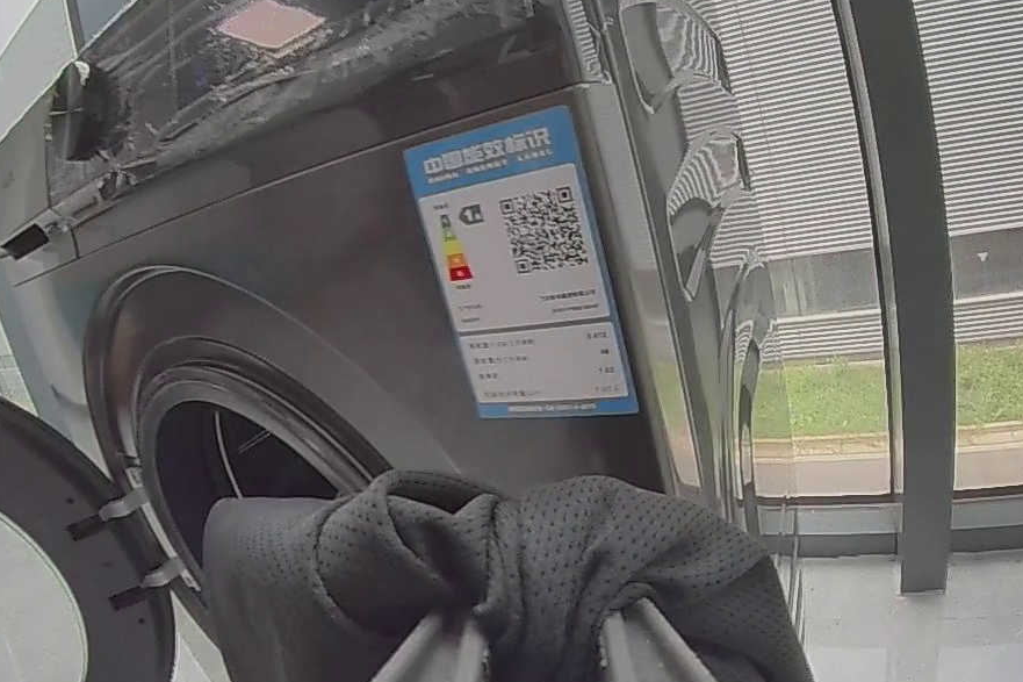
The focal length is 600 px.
Figure out the length of the blue-edged label. In metres, please. Roughly is fine.
0.11 meters
Compute the depth of the blue-edged label in camera coordinates. In metres, please. Roughly is fine.
0.21 meters
